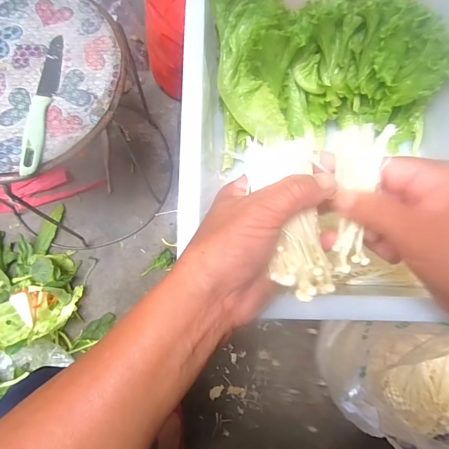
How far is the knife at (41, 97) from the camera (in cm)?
46.2
